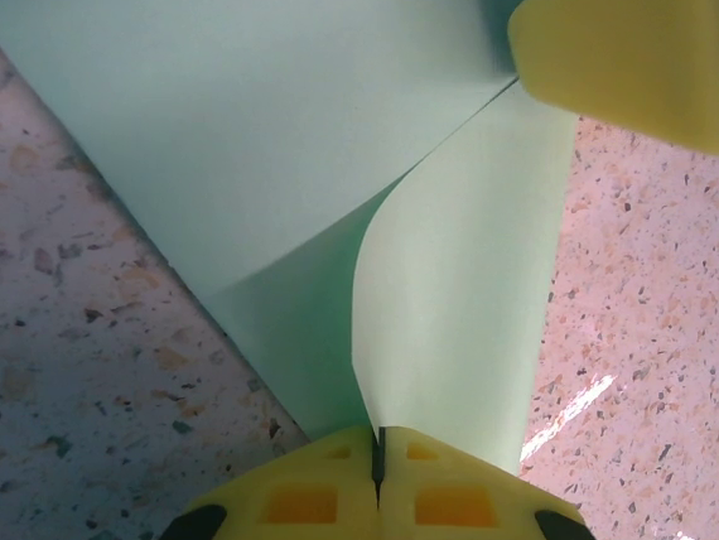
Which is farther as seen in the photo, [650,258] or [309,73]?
[650,258]

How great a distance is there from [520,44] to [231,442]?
0.085 m

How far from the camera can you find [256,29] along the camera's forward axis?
0.252ft

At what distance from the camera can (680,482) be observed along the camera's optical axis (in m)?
0.139

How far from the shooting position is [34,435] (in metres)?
0.073

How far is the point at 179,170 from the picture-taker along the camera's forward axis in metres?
0.075

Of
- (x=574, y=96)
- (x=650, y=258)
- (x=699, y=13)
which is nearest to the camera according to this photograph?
(x=699, y=13)

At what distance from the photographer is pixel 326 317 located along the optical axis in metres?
0.088

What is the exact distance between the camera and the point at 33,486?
74 millimetres

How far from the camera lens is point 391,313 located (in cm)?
9.3

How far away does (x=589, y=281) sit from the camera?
0.113 m

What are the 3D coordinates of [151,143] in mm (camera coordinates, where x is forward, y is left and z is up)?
(73, 31, 19)

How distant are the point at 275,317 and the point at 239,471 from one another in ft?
0.092

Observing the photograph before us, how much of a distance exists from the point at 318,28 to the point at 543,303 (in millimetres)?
72

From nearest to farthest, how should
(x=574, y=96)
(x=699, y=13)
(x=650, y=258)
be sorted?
(x=699, y=13)
(x=574, y=96)
(x=650, y=258)

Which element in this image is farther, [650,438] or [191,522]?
[650,438]

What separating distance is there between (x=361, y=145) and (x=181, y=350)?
45 mm

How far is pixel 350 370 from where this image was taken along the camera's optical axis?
3.59 inches

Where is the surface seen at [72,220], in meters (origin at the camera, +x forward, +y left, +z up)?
(0.071, 0.041, 0.007)

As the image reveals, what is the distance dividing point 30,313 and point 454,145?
2.93 inches

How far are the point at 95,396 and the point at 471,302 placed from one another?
0.069 metres

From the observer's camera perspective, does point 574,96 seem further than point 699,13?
Yes

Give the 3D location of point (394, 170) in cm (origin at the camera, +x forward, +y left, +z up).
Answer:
(8.9, -0.6, 1.8)
